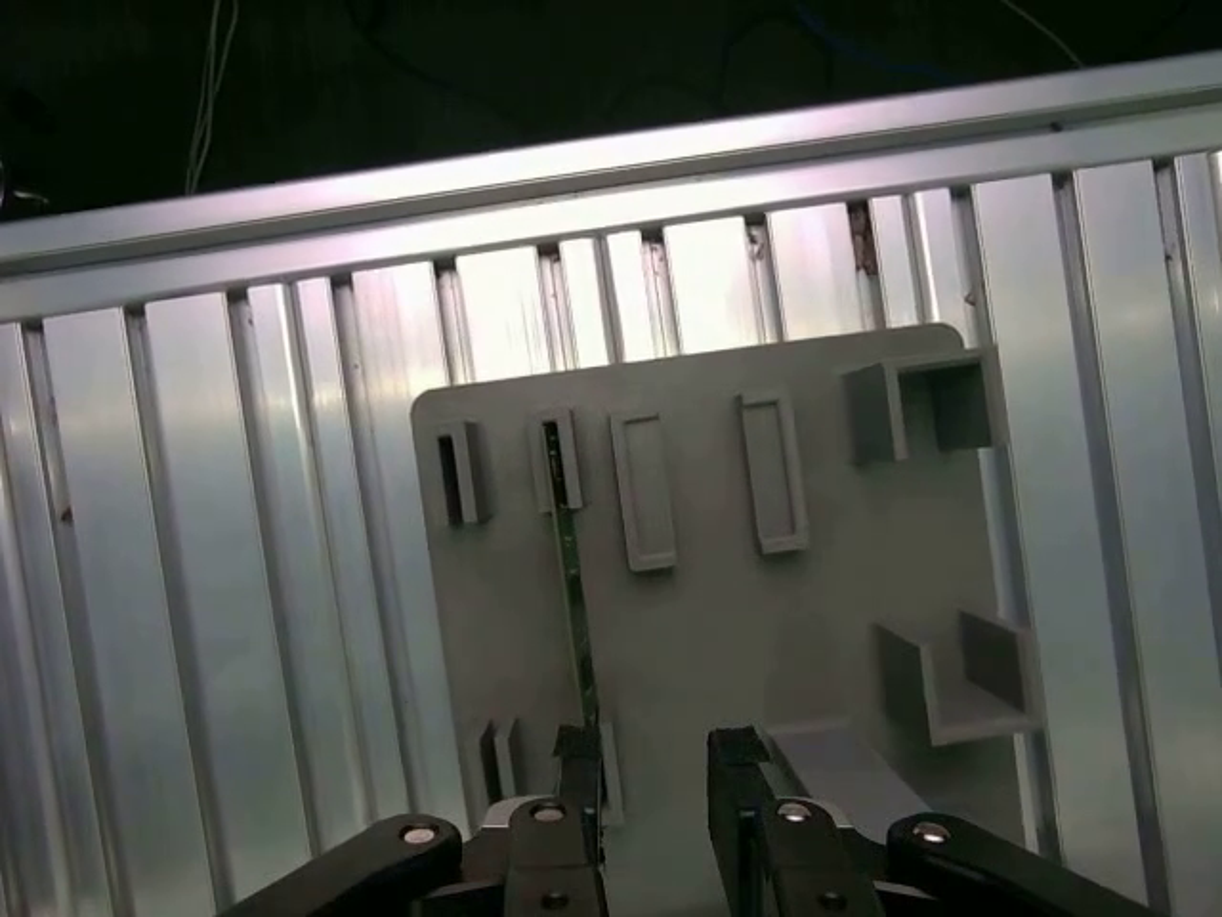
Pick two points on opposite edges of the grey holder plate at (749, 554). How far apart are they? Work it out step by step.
Physical span ≈ 20.6 cm
Edges: (449, 668), (994, 595)
Span in pixels = √((994 − 449)² + (668 − 595)²) = 550 px
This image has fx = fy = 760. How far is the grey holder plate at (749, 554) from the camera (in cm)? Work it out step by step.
Distance = focal length × physical span ÷ span in pixels = 760 × 20.6 ÷ 550 = 28.5 cm
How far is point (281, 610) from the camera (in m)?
0.289
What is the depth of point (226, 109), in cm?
109.5
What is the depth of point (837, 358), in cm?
28.1
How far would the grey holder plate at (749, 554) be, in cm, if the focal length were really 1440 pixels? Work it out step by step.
Distance = focal length × physical span ÷ span in pixels = 1440 × 20.6 ÷ 550 = 53.9 cm
